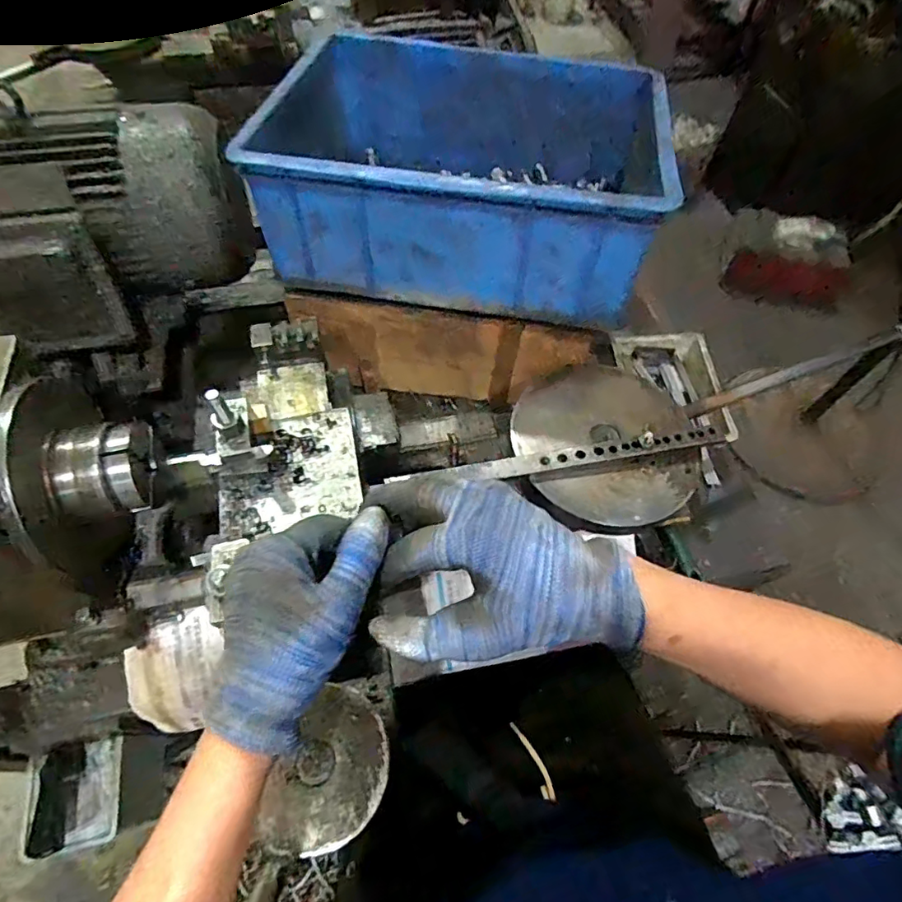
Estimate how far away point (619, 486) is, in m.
0.520
